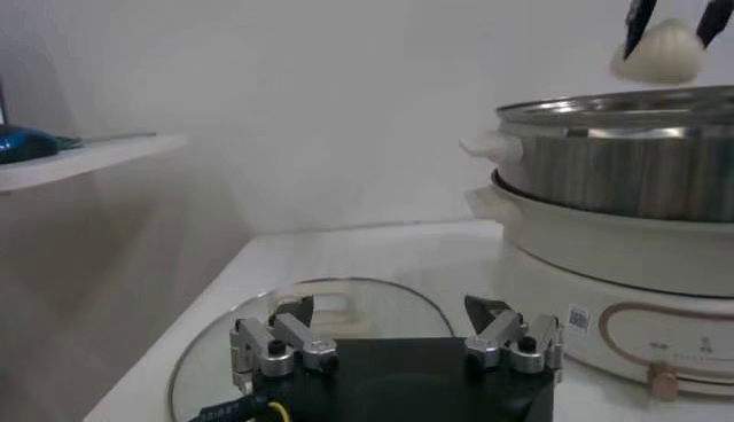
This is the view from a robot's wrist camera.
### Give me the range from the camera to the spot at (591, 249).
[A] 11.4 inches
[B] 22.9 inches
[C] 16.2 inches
[A]

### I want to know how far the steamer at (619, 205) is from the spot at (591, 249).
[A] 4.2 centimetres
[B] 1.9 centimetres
[A]

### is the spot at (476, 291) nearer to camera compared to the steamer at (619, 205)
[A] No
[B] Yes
[A]

